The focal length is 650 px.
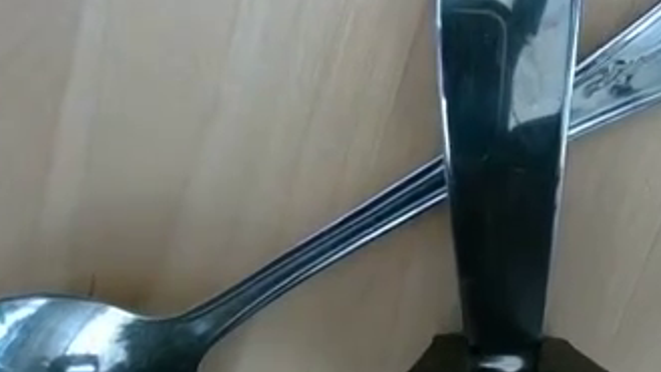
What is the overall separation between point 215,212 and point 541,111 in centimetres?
5.3

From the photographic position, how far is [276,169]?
10.6 centimetres

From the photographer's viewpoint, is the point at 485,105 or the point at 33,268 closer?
the point at 485,105

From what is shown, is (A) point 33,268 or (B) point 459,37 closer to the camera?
(B) point 459,37

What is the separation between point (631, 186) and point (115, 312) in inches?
3.34

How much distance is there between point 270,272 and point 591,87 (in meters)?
0.06

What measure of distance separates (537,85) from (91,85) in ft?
0.22

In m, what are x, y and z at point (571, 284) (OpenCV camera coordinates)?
(0.040, 0.016, 0.104)

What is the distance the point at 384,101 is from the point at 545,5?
28 mm

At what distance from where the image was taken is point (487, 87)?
0.09 meters

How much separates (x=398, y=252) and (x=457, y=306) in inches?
0.53

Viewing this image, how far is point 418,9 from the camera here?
0.328 ft

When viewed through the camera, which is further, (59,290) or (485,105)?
(59,290)

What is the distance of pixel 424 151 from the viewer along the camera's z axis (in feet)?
0.34

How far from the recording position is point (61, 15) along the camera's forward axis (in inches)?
4.13

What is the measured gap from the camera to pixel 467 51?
3.57 inches

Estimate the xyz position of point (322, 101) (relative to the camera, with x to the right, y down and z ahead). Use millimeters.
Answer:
(-1, -13, 103)

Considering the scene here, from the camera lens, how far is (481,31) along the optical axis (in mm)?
90

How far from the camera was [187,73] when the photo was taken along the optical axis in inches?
4.12

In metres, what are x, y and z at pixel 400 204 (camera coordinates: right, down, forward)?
(0.011, 0.003, 0.101)

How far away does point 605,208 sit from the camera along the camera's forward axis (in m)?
0.10
